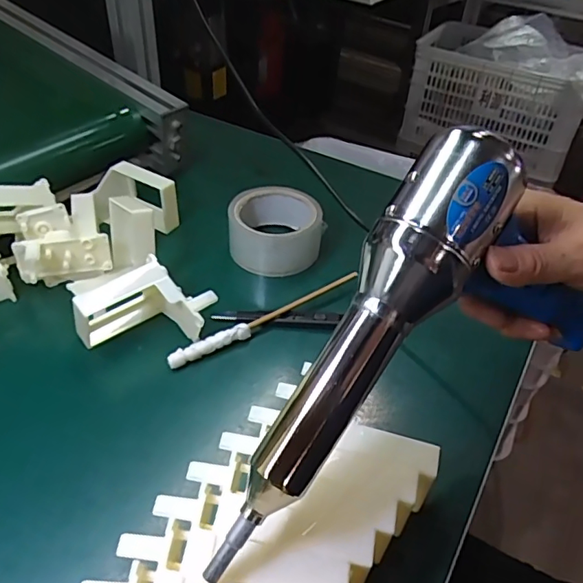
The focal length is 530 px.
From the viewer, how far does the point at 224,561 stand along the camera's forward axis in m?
0.254

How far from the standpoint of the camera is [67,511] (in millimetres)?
340

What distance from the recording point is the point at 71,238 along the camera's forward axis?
0.464 metres

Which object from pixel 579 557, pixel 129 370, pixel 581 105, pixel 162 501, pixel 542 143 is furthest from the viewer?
pixel 542 143

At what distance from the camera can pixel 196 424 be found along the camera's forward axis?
1.299ft

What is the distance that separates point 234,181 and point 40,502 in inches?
17.36

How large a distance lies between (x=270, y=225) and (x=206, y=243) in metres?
0.073

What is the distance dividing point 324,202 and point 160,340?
0.212 metres

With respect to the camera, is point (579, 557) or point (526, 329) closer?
point (526, 329)

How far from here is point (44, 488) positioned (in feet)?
1.153

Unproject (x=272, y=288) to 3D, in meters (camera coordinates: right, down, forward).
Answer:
(-0.019, -0.003, 0.528)

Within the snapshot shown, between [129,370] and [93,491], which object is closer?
[93,491]

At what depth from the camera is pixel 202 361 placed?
43.6 centimetres

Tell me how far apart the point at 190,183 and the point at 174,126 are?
2.70 inches

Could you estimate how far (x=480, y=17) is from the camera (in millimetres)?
2106

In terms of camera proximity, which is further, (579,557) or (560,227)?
(579,557)

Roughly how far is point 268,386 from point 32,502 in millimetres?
181

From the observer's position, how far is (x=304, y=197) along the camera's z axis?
1.815 ft

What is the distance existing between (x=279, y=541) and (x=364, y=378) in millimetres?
100

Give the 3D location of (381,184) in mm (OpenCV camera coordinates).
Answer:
(112, -134, 659)

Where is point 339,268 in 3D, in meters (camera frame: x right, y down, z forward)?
(0.048, -0.023, 0.527)

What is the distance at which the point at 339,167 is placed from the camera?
68.4 cm

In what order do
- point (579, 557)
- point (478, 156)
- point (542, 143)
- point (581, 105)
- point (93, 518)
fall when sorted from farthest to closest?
point (542, 143)
point (581, 105)
point (579, 557)
point (93, 518)
point (478, 156)
